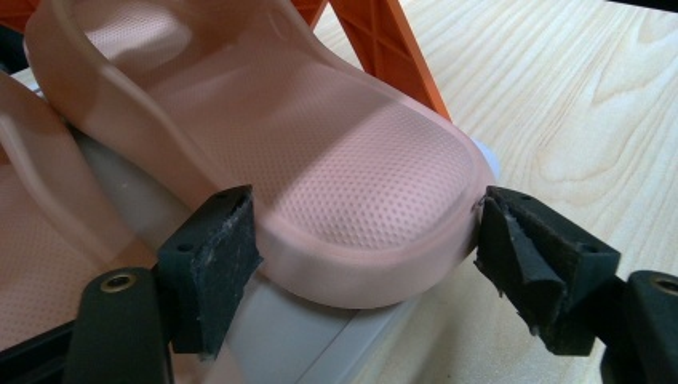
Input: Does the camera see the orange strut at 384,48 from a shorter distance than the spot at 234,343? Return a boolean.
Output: False
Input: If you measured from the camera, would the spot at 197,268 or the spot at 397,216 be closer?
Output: The spot at 197,268
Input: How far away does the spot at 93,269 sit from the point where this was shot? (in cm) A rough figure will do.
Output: 11 centimetres
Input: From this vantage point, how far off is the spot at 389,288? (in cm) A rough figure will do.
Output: 9 centimetres
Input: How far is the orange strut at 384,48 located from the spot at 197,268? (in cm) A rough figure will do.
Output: 13 centimetres
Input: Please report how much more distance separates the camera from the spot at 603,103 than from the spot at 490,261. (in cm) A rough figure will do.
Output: 10 centimetres
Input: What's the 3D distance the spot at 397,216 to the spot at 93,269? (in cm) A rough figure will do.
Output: 10 centimetres
